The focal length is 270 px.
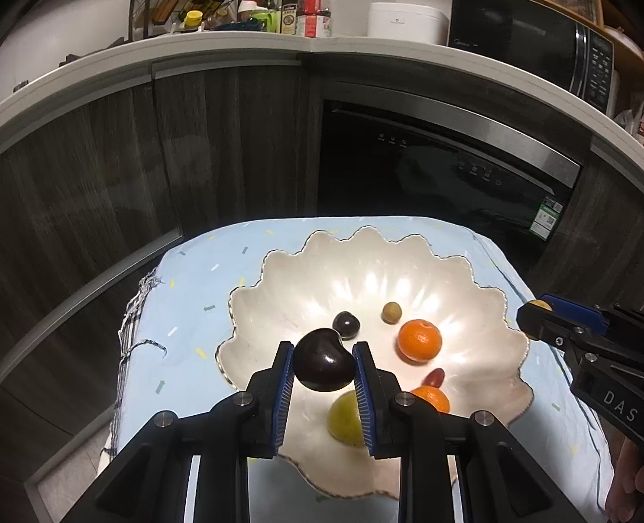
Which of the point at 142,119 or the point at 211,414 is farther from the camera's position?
the point at 142,119

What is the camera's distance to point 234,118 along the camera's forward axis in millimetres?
470

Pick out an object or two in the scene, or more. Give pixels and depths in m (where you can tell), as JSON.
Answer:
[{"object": "light blue cloth", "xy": [187, 315], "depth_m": 0.276}, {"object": "white scalloped bowl", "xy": [369, 264], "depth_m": 0.311}, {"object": "microwave", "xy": [530, 39]}, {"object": "dishwasher", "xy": [435, 169], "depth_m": 0.498}, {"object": "dark plum", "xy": [323, 361], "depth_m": 0.103}]

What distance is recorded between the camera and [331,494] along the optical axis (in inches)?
4.14

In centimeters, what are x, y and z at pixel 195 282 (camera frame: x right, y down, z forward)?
(-16.4, 2.5, 31.5)

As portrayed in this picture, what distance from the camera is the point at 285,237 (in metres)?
0.40

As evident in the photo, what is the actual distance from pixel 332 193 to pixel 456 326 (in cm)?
53.5

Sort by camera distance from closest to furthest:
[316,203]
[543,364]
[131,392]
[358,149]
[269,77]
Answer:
[131,392], [543,364], [269,77], [358,149], [316,203]

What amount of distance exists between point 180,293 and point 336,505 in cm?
28.9

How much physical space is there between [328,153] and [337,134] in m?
0.06

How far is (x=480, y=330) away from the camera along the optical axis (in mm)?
246

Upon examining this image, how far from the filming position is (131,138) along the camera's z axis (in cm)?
32.3

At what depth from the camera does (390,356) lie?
252 mm

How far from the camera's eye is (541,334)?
0.356ft

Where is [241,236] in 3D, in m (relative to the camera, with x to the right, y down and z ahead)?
(-0.125, -0.040, 0.398)

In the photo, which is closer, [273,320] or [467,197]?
[273,320]

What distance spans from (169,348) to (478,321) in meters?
0.34

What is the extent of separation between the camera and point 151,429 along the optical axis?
55mm
